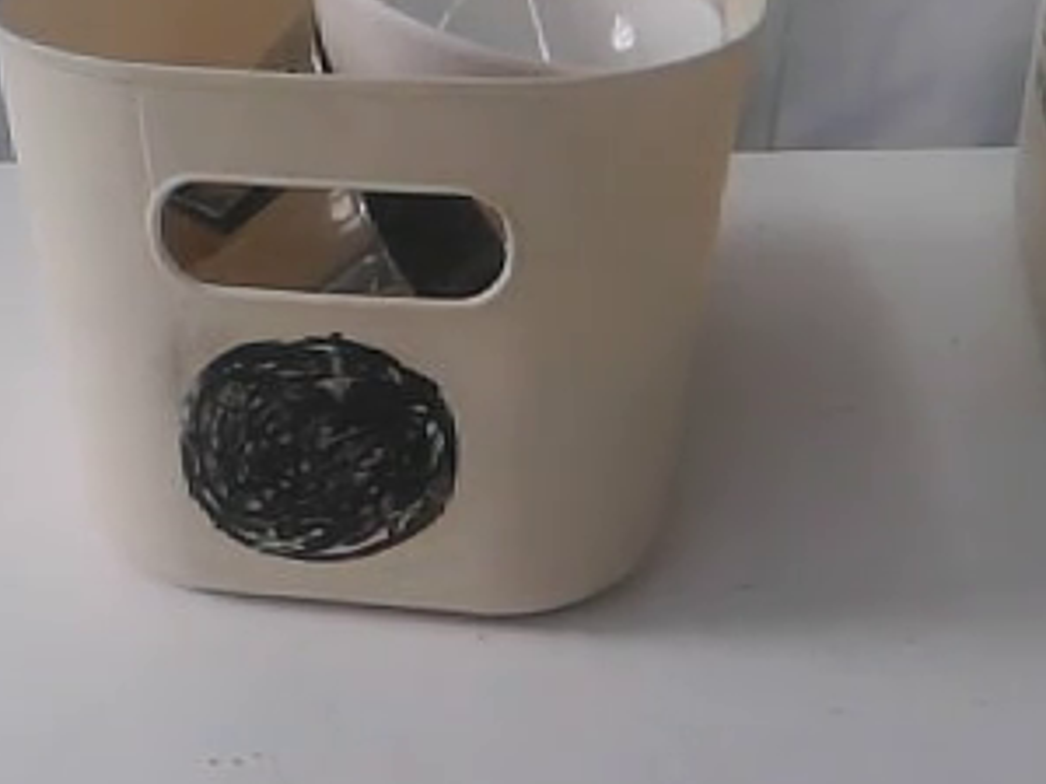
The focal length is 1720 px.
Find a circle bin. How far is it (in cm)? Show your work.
Position in the image: (369, 449)
Edge pixels: (33, 220), (715, 220)
Size in the image = 715 − 33 = 682 px
Real size ≈ 15.4 cm
Distance = focal length × real size ÷ size in the image = 1720 × 15.4 ÷ 682 = 38.8 cm
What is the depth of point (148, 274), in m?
0.384
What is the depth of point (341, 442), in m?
0.404
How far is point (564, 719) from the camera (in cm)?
40.6
